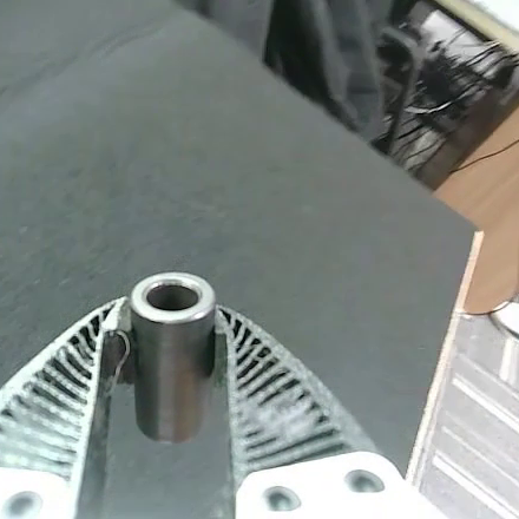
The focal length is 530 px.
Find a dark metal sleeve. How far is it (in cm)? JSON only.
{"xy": [171, 355], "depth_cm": 12.0}
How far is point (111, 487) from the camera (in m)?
0.22
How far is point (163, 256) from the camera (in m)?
0.30
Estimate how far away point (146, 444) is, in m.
0.23
